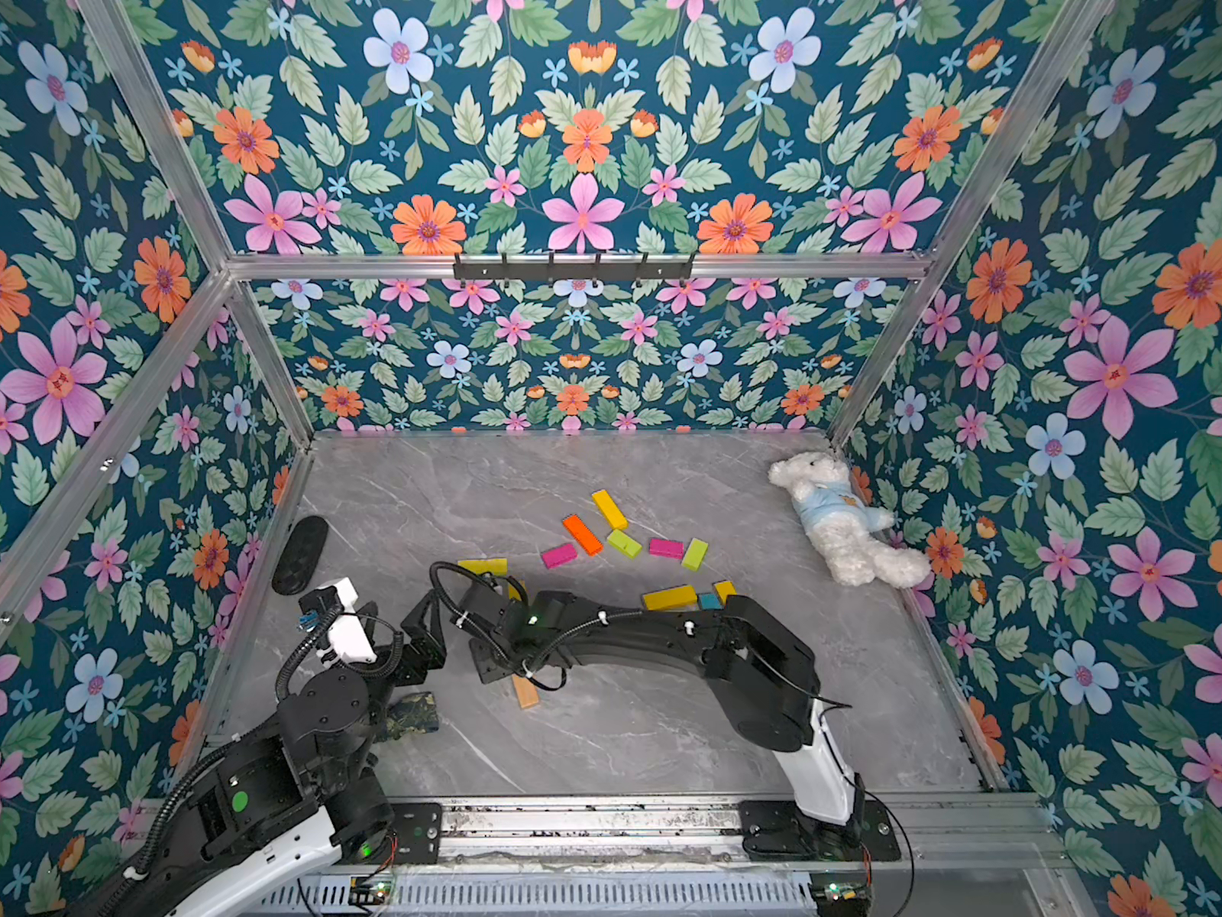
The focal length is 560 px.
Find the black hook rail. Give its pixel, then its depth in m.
(598, 270), 0.935 m
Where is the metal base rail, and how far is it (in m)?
(958, 831), 0.764 m
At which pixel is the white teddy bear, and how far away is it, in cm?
(826, 498), 99.2 cm
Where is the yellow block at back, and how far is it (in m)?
(607, 506), 1.095 m
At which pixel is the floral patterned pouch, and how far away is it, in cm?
(422, 713), 83.4 cm
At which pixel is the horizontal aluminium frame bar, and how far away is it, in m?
(235, 266), 0.947 m
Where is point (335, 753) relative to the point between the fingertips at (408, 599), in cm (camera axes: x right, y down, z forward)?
-1.9, 9.7, -18.7
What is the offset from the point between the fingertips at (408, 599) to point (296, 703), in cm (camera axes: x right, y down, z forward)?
-4.5, 4.5, -20.6
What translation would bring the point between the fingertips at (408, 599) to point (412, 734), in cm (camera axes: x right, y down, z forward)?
-3.1, 23.2, 15.3
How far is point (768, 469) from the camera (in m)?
1.104
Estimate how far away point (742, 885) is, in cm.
71.6
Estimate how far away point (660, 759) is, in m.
0.810
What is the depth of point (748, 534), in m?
1.070
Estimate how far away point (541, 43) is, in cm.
72.0
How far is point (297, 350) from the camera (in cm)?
110.0
